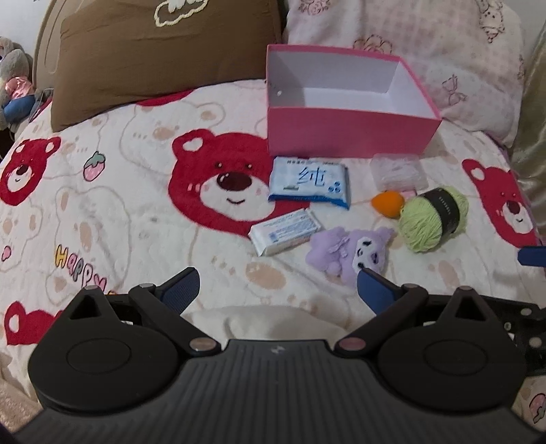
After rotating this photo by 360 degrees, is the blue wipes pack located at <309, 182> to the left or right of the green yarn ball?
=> Left.
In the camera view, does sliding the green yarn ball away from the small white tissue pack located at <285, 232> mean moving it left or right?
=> Right.
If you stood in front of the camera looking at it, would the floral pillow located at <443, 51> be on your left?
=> Yes.
